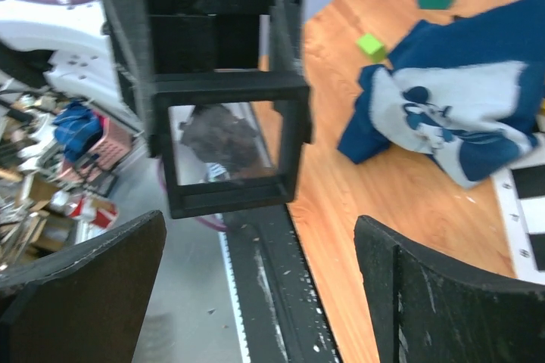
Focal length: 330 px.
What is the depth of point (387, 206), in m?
0.415
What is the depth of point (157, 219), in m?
0.139
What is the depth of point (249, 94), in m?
0.136
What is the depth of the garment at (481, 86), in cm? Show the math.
Actual size ≈ 18.5 cm
Edges: (378, 64), (541, 100)
Size in pixels = √((541 - 378)² + (100 - 64)²) = 167 px
Depth = focal length × actual size / size in pixels = 330 × 18.5 / 167 = 36.6 cm
